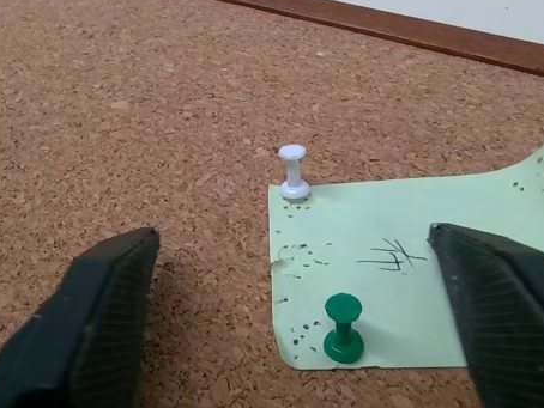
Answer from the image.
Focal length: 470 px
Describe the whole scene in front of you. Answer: A pale green sheet of paper with small holes and some black pen marks lies against a brown cork surface. A white push pin stands at its top left corner and a green one near its lower edge. Two dark gripper fingers reach in from the sides, and a brown wooden edge runs along the top right.
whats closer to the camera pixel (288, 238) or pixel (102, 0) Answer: In the comparison between pixel (288, 238) and pixel (102, 0), the closer to the camera is pixel (288, 238).
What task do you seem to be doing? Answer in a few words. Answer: Handling push pins on a corkboard.
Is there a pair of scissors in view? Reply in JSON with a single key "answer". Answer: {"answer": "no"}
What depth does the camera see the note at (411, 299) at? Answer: The z-distance from the camera to the note at (411, 299) is 10.1 cm.
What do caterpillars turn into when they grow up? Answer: Caterpillars turn into butterflies or moths.
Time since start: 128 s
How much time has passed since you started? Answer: 128 seconds have passed since the start.
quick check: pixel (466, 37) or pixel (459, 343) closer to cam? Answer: When pixel (466, 37) and pixel (459, 343) are compared by distance to the camera, the closer is pixel (459, 343).
